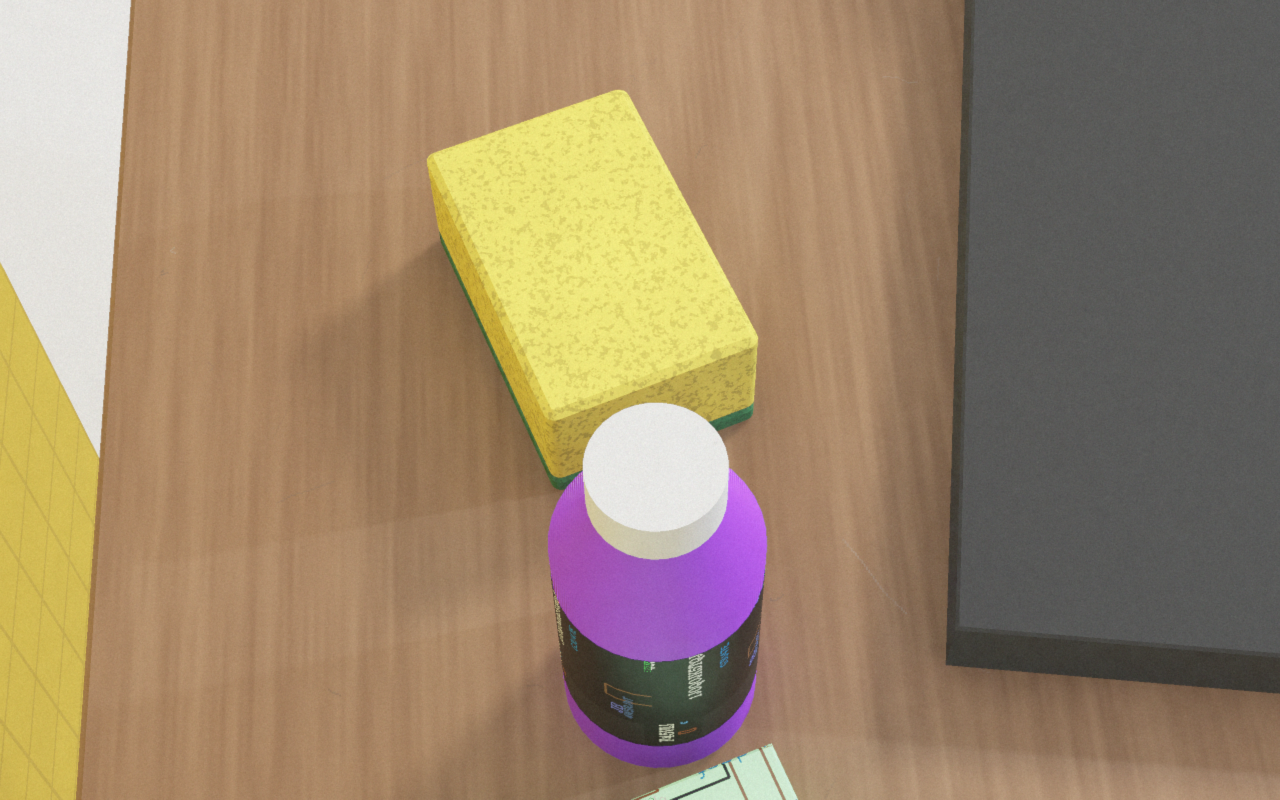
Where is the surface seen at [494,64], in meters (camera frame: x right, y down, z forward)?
(-0.044, -0.101, 0.626)

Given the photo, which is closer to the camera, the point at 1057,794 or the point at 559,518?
the point at 559,518

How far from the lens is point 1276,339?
545 millimetres

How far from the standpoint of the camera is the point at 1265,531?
51.7 cm

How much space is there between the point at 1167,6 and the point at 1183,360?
119mm

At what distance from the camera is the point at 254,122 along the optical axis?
616 millimetres

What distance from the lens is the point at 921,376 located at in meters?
0.569

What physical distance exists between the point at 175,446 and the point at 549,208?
0.120 meters

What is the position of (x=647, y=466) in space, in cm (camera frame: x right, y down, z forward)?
(0.2, 1.4, 42.9)

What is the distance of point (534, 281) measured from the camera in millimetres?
538

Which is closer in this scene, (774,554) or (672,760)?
(672,760)

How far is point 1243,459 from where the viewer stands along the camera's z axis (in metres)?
0.527

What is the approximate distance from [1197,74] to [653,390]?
18.8 centimetres

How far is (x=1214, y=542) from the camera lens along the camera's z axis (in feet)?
1.692

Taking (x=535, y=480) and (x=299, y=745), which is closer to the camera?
(x=299, y=745)

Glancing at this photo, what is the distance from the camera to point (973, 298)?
55.3 cm

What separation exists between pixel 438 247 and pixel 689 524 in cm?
19.6
